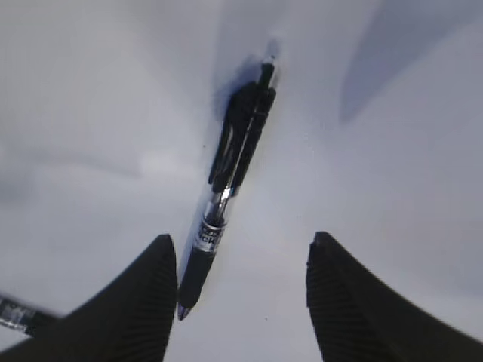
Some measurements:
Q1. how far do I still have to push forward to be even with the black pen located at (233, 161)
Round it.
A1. ~4 cm.

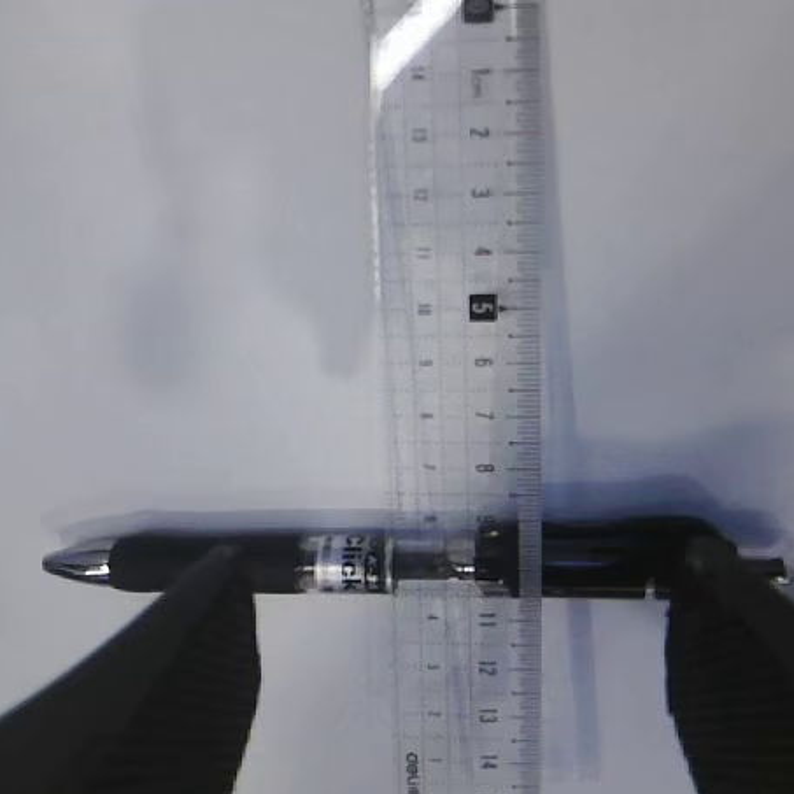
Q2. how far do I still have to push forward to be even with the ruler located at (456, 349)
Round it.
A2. ~5 cm.

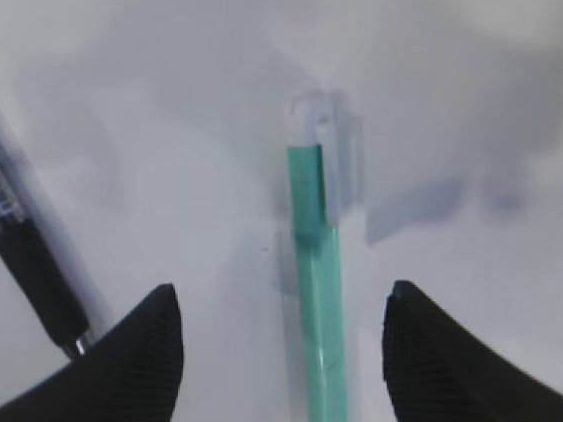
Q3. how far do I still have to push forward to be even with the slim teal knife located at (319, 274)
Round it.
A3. ~2 cm.

